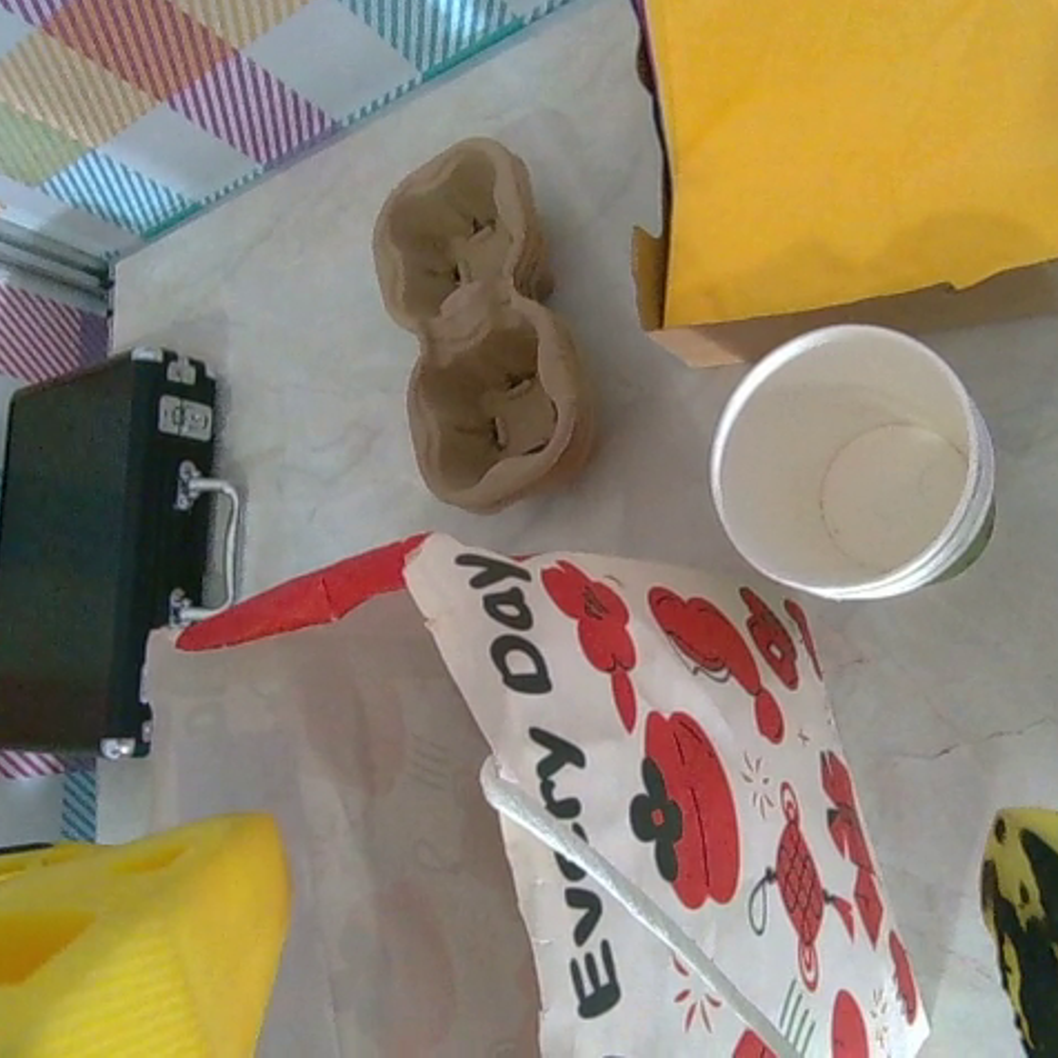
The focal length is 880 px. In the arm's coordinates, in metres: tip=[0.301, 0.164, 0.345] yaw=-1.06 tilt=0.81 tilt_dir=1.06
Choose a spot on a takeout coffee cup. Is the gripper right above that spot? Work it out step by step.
Takeout coffee cup: at (854, 452)
Spot straight below the gripper: (1001, 743)
Error right in the picture ≈ -0.040 m
Error up in the picture ≈ 0.121 m
Picture right, in the arm's axes = (cos(yaw), sin(yaw)) = (cos(-1.06), sin(-1.06)) = (0.489, -0.872)
Picture up, in the arm's axes = (-sin(yaw), cos(yaw)) = (0.872, 0.489)
Move = error right · picture right + error up · picture up = -0.040 · (0.489, -0.872) + 0.121 · (0.872, 0.489) = (0.086, 0.094) m
Goal = tip + move = (0.301, 0.164) + (0.086, 0.094) = (0.387, 0.258) m
Distance to move = √(0.086² + 0.094²) = 0.127 m
Lined up (within 0.02 m)? 0.127 ≥ 0.02, so no
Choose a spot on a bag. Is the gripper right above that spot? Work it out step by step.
Bag: at (690, 881)
Spot straight below the gripper: (1001, 743)
Error right in the picture ≈ -0.057 m
Error up in the picture ≈ -0.029 m
Picture right, in the arm's axes = (cos(yaw), sin(yaw)) = (cos(-1.06), sin(-1.06)) = (0.489, -0.872)
Picture up, in the arm's axes = (-sin(yaw), cos(yaw)) = (0.872, 0.489)
Move = error right · picture right + error up · picture up = -0.057 · (0.489, -0.872) + (-0.029) · (0.872, 0.489) = (-0.053, 0.036) m
Goal = tip + move = (0.301, 0.164) + (-0.053, 0.036) = (0.248, 0.200) m
Distance to move = √((-0.053)² + 0.036²) = 0.064 m
Lined up (within 0.02 m)? 0.064 ≥ 0.02, so no
